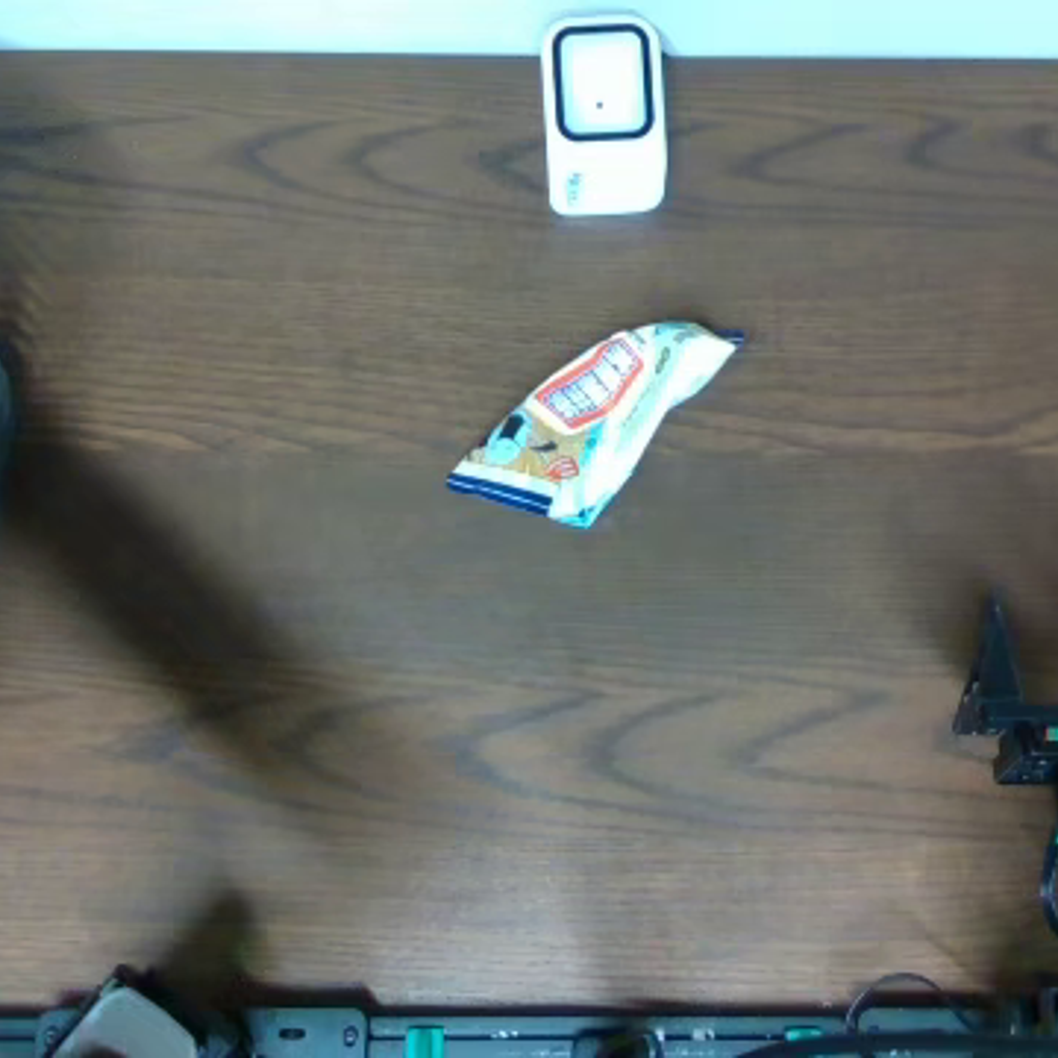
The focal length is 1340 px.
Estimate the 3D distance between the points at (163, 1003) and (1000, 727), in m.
0.466
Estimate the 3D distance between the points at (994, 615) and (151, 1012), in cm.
49.4
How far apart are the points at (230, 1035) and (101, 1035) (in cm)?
13.2
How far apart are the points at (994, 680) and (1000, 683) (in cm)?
0.3
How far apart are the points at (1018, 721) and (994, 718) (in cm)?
1.4
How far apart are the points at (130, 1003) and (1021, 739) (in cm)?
47.3
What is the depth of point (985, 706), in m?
0.701
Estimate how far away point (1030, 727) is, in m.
0.694
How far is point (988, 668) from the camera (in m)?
0.716
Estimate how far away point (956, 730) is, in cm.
75.0
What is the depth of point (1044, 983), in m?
0.706
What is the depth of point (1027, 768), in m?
0.716
